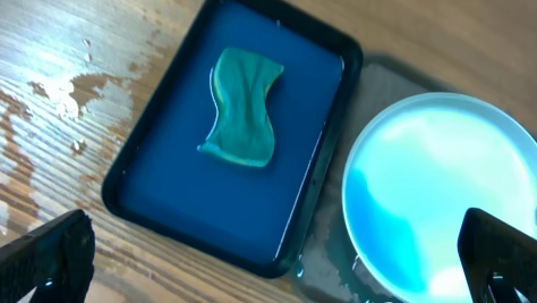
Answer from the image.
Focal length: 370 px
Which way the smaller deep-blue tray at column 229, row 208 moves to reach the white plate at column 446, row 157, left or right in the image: right.
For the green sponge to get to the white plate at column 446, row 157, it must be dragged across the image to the right.
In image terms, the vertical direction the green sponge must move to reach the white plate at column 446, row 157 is down.
